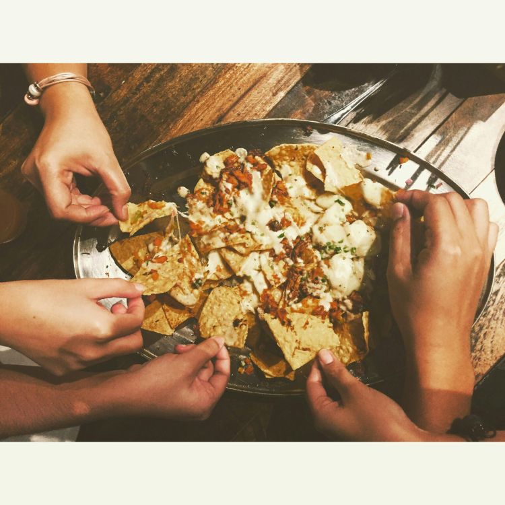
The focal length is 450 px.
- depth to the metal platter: 465 mm.
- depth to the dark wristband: 399 mm.
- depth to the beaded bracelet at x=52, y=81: 423 mm.
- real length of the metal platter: 426 mm.
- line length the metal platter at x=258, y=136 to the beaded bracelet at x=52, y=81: 204 mm.
